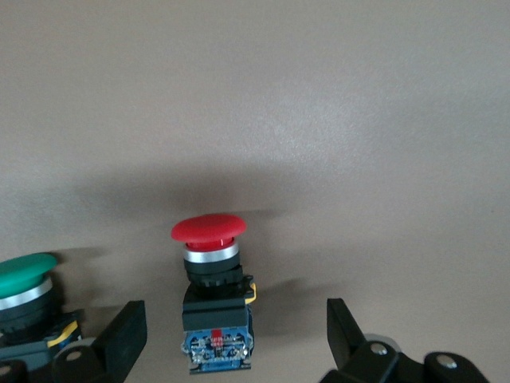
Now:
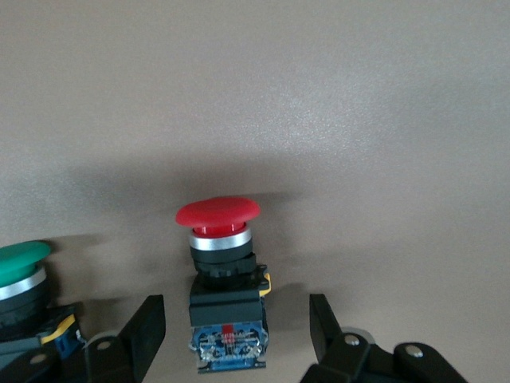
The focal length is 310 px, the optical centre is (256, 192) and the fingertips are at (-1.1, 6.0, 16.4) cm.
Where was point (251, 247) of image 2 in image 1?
[238, 259]
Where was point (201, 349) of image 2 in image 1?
[192, 351]
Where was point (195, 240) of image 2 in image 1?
[188, 253]
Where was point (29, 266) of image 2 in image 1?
[38, 277]
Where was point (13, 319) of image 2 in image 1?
[22, 324]
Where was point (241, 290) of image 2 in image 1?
[229, 298]
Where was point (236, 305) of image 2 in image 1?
[224, 312]
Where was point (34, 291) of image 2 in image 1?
[42, 299]
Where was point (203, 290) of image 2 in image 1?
[195, 298]
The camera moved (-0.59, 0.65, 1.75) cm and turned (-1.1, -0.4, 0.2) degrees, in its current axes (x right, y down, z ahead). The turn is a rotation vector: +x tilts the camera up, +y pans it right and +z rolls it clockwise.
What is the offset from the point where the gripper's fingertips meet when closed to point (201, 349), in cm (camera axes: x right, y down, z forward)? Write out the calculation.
In image 1: (192, 351)
Lens distortion: small
With the camera's turn undone = (192, 351) rotated by (1.1, 0.4, -0.2) degrees = (195, 344)
Disparity in x = 195 - 201 = -6 px, too small to triangulate
Depth ≈ 14.7 cm
Right of the camera = (x - centre x) × depth / focal length = (201 - 256) × 14.7 / 310 = -2.6 cm
Down from the camera = (y - centre y) × depth / focal length = (349 - 192) × 14.7 / 310 = 7.4 cm
From the fingertips = (right, down, depth) - fingertips = (-2.6, 7.4, 14.7) - (-1.1, 6.0, 16.4) = (-1.5, 1.4, -1.7) cm
If I closed now, would that point be between the fingertips? maybe
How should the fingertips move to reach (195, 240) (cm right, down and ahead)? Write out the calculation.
In image 1: (188, 253)
Lens distortion: small
With the camera's turn undone = (188, 253) rotated by (1.1, 0.4, -0.2) degrees = (191, 247)
Disparity in y = 247 - 240 = 7 px, too small to triangulate
Depth ≈ 14.4 cm
Right of the camera = (x - centre x) × depth / focal length = (195 - 256) × 14.4 / 310 = -2.8 cm
Down from the camera = (y - centre y) × depth / focal length = (240 - 192) × 14.4 / 310 = 2.2 cm
From the fingertips = (right, down, depth) - fingertips = (-2.8, 2.2, 14.4) - (-1.1, 6.0, 16.4) = (-1.7, -3.8, -2.0) cm
If I closed now, would that point be between the fingertips? no
